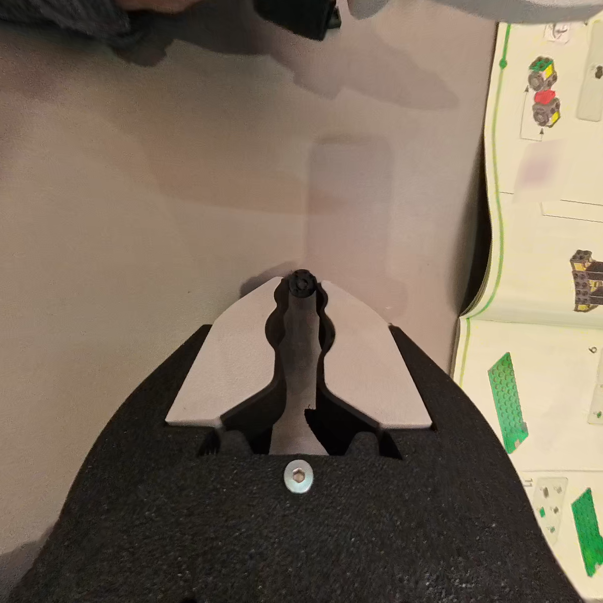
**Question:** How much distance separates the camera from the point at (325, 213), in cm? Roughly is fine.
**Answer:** 15

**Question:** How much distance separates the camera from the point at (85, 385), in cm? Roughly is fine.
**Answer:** 14

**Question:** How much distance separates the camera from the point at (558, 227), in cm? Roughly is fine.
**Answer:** 15

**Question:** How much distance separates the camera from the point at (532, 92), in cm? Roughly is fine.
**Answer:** 15

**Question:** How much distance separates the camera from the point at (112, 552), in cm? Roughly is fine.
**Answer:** 4

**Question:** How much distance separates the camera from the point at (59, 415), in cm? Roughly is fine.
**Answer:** 14

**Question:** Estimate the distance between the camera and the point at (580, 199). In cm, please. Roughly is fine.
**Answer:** 15

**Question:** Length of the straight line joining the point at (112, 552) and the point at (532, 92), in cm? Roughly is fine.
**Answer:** 26

